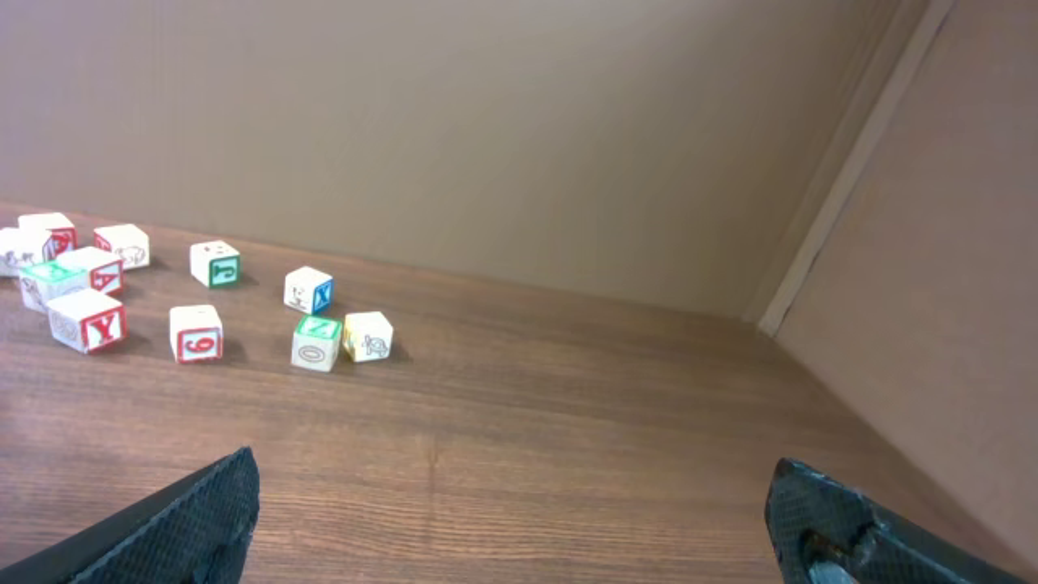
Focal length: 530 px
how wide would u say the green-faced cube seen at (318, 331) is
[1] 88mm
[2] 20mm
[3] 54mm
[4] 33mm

4

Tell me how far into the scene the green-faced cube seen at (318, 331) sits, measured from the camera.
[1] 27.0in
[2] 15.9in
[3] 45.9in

2

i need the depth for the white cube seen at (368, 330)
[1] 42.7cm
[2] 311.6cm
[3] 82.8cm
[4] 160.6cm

1

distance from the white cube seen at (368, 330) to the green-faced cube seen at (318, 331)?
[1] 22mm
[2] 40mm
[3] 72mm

2

